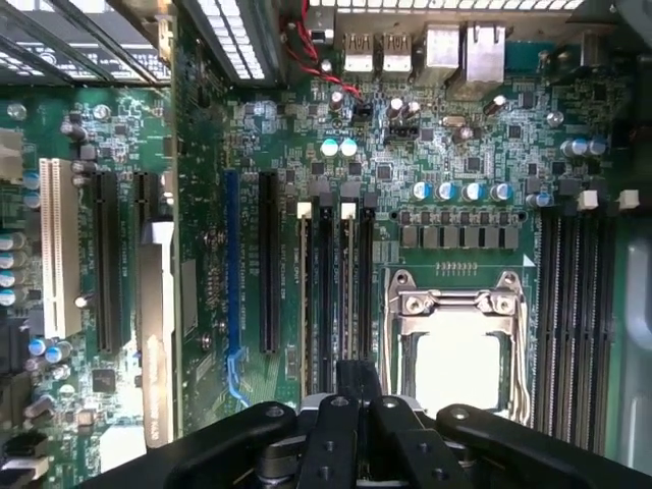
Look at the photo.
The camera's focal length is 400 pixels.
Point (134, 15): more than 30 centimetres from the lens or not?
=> no
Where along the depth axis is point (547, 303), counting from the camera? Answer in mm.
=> ~207 millimetres
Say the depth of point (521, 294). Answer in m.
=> ~0.207 metres
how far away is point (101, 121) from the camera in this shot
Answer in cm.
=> ~19.9 centimetres
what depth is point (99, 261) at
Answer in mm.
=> ~197 millimetres
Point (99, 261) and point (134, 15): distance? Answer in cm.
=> ~11.7 centimetres
